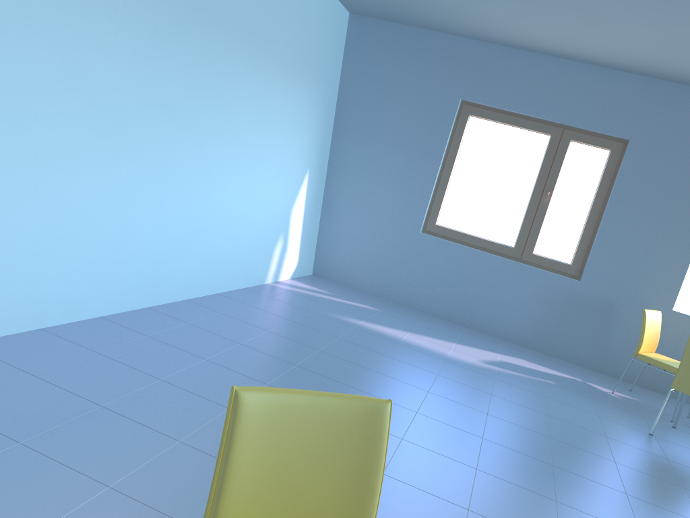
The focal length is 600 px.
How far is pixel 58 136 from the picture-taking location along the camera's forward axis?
8.50 feet

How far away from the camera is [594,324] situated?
5.21 metres

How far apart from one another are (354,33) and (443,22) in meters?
0.95

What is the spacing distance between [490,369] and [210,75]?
2.76 metres

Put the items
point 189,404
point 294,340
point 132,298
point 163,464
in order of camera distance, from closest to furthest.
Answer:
point 163,464 → point 189,404 → point 132,298 → point 294,340

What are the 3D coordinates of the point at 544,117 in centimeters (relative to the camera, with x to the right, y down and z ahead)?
(174, -123, 521)

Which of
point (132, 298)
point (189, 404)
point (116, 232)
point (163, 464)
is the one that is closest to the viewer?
point (163, 464)

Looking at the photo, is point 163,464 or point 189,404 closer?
point 163,464

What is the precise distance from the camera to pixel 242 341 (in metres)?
3.45

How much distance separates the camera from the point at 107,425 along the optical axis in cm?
217

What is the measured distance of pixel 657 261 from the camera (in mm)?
5028

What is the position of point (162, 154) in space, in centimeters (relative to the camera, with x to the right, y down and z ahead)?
(-100, -57, 326)

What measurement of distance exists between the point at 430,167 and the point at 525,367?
6.55 feet

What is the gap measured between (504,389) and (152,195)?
8.31 feet

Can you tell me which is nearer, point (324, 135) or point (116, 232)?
point (116, 232)

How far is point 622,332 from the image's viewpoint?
16.9 ft

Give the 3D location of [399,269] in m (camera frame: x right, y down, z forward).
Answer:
(0.52, 0.10, 5.67)

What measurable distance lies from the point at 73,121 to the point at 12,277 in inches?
28.7

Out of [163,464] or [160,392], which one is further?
[160,392]

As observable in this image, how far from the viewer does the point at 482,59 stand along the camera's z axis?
17.5 feet

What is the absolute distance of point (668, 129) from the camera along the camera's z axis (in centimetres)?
493

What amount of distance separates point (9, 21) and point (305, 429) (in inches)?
78.6

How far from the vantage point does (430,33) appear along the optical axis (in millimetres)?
5441
